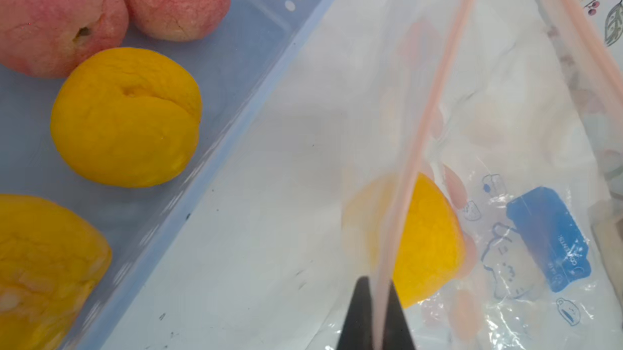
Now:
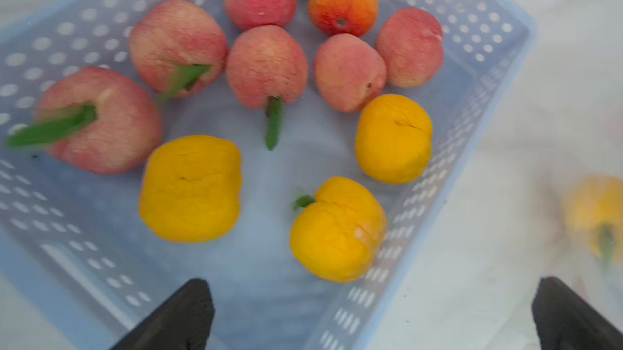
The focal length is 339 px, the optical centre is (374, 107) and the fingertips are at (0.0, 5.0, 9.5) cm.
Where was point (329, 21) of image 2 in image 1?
out of view
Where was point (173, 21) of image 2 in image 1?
out of view
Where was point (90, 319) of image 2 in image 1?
out of view
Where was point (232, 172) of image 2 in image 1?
out of view
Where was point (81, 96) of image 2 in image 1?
out of view
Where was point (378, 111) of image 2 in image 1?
[91, 73]
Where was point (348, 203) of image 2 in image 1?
out of view
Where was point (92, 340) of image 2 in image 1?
out of view
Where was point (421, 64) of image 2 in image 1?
[188, 4]
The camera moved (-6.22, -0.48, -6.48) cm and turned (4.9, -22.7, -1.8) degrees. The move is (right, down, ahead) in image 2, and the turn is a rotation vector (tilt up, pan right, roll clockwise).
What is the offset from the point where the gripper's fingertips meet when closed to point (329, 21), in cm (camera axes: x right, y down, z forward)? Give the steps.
Same point in image 1: out of view, so can't triangulate
Estimated depth ≈ 29.6 cm
Right of the camera ≈ -3.9 cm
Down from the camera ≈ -7.1 cm
From the fingertips = (right, down, depth) - fingertips = (-3.9, -7.1, 29.6) - (0.0, 5.0, 9.5) = (-3.9, -12.1, 20.1) cm
Between the fingers? no
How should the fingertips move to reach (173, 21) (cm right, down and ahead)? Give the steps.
Same point in image 1: out of view, so can't triangulate
Estimated depth ≈ 22.9 cm
Right of the camera ≈ -13.6 cm
Down from the camera ≈ -5.4 cm
From the fingertips = (right, down, depth) - fingertips = (-13.6, -5.4, 22.9) - (0.0, 5.0, 9.5) = (-13.6, -10.4, 13.4) cm
Between the fingers? no
